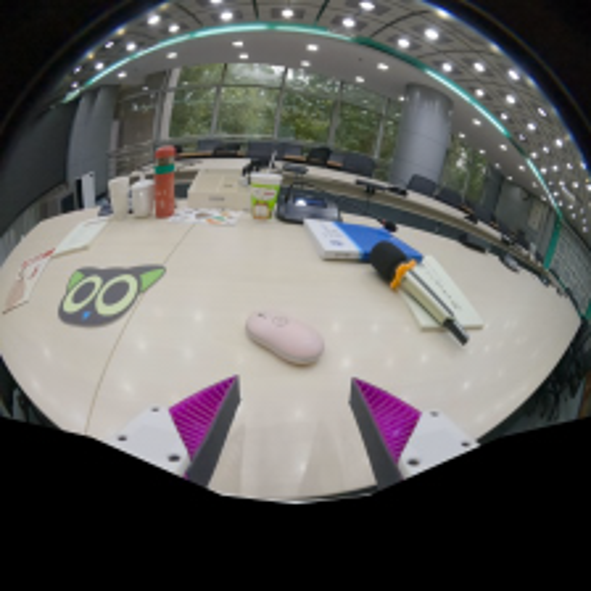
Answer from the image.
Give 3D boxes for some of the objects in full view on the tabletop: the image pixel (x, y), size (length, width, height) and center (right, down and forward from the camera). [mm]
1. pink computer mouse: [278, 333], [98, 45, 29], [-15, 55, 283] mm

